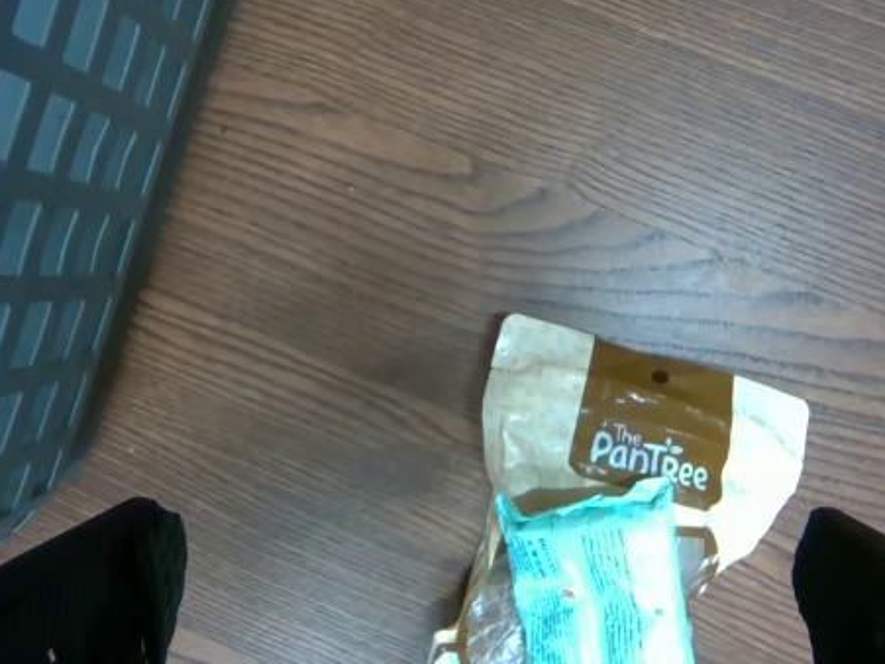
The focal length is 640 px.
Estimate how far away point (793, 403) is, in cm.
30.5
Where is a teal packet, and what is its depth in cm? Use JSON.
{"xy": [593, 558], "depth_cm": 26.6}
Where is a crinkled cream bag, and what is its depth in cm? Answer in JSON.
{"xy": [607, 415], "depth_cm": 28.3}
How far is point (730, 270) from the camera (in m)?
0.315
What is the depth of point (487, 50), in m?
0.318
